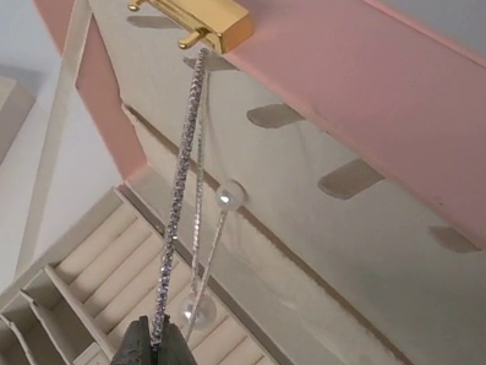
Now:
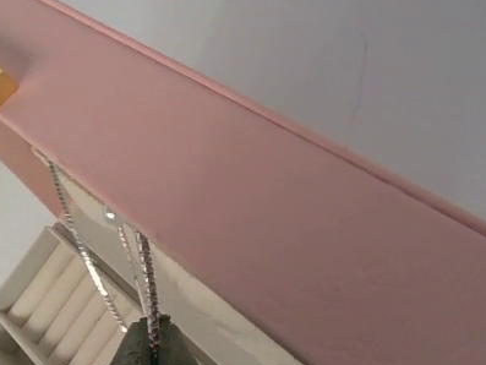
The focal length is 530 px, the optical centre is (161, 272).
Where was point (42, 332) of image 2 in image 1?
[90, 292]
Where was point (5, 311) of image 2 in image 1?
[54, 265]
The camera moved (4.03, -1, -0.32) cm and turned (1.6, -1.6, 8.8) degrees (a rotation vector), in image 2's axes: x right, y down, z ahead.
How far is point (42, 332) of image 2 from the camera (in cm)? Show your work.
In image 1: (90, 292)
Lens distortion: small
With the camera's turn undone = (90, 292) rotated by (-1.6, 1.6, -8.8) degrees = (110, 316)
Disparity in x = 110 - 42 = 68 px
Pixels from centre = 110 - 161 = -51 px
Depth = (focal length × move right - pixels from centre × move ahead) / disparity = (530 × 4.03 - (-51) × (-0.32)) / 68 = (2135.9 - 16.32) / 68 = 2119.58 / 68 = 31.2 cm
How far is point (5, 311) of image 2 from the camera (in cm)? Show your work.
In image 1: (54, 265)
Lens distortion: small
With the camera's turn undone = (54, 265) rotated by (-1.6, 1.6, -8.8) degrees = (71, 295)
Disparity in x = 71 - 5 = 66 px
Pixels from centre = 71 - 161 = -90 px
Depth = (focal length × move right - pixels from centre × move ahead) / disparity = (530 × 4.03 - (-90) × (-0.32)) / 66 = (2135.9 - 28.8) / 66 = 2107.1 / 66 = 31.9 cm
